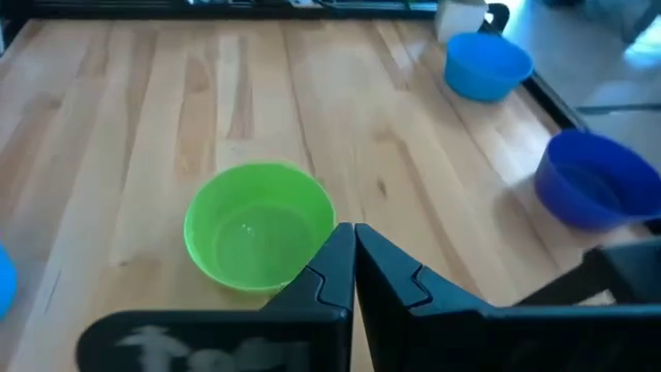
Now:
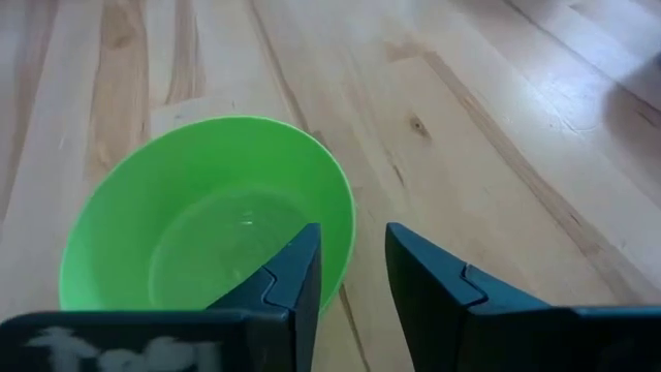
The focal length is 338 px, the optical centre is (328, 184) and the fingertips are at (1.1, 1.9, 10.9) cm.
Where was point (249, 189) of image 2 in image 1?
[276, 204]
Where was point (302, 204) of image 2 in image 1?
[305, 219]
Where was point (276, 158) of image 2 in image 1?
[297, 190]
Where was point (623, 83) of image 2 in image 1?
[511, 187]
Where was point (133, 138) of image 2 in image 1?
[205, 157]
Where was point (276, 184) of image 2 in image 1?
[293, 204]
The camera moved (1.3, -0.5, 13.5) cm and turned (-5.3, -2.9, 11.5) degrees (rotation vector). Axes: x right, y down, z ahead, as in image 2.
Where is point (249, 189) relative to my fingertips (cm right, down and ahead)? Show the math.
In image 1: (276, 204)
Lens distortion: small
Corrected for the turn = (276, 204) rotated by (5.3, 2.9, -11.5) degrees = (295, 181)
Disparity in x = 295 - 249 = 46 px
Pixels from centre = 295 - 328 = -33 px
Depth = (focal length * move right - pixels from centre * move ahead) / disparity = (338 * 1.3 - (-33) * 13.5) / 46 = (439.4 - (-445.5)) / 46 = 884.9 / 46 = 19.2 cm
Right of the camera = (x - centre x) * depth / focal length = (249 - 328) * 19.2 / 338 = -4.5 cm
Down from the camera = (y - centre y) * depth / focal length = (189 - 184) * 19.2 / 338 = 0.3 cm
From the fingertips = (right, down, depth) - fingertips = (-4.5, 0.3, 19.2) - (1.1, 1.9, 10.9) = (-5.6, -1.6, 8.3) cm
Between the fingers? no
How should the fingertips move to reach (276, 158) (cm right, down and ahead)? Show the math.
In image 1: (297, 190)
Lens distortion: small
Corrected for the turn = (297, 190) rotated by (5.3, 2.9, -11.5) degrees = (313, 163)
Disparity in x = 313 - 276 = 37 px
Pixels from centre = 313 - 328 = -15 px
Depth = (focal length * move right - pixels from centre * move ahead) / disparity = (338 * 1.3 - (-15) * 13.5) / 37 = (439.4 - (-202.5)) / 37 = 641.9 / 37 = 17.3 cm
Right of the camera = (x - centre x) * depth / focal length = (276 - 328) * 17.3 / 338 = -2.7 cm
Down from the camera = (y - centre y) * depth / focal length = (158 - 184) * 17.3 / 338 = -1.3 cm
From the fingertips = (right, down, depth) - fingertips = (-2.7, -1.3, 17.3) - (1.1, 1.9, 10.9) = (-3.8, -3.2, 6.4) cm
Between the fingers? no
